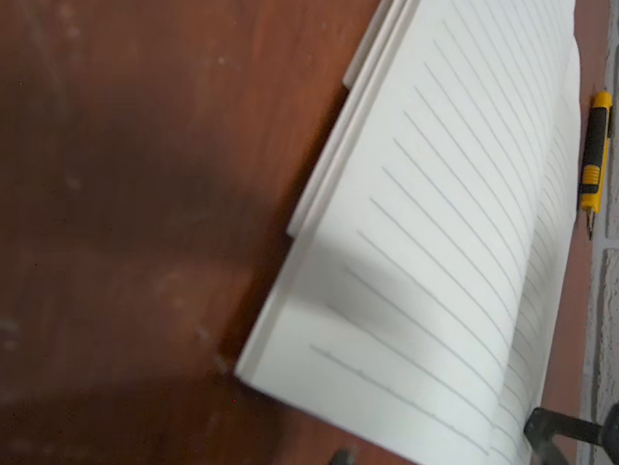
Question: What is the depth value of the point at (352,230)?
Answer: approx. 11.4 centimetres

Question: What is the depth value of the point at (286,54)?
Answer: approx. 10.2 centimetres

Question: What is the depth value of the point at (216,44)?
Answer: approx. 8.9 centimetres

Question: What is the depth value of the point at (158,354)?
Answer: approx. 8.8 centimetres

Question: What is the depth value of the point at (506,249)?
Answer: approx. 17.8 centimetres

Question: What is the depth value of the point at (474,320)?
Answer: approx. 15.9 centimetres

Question: Estimate how far the point at (216,44) lies from the point at (474,320) in the physical scene.
Answer: approx. 11.5 centimetres

Question: distance camera the point at (191,76)
Answer: approx. 8.7 centimetres

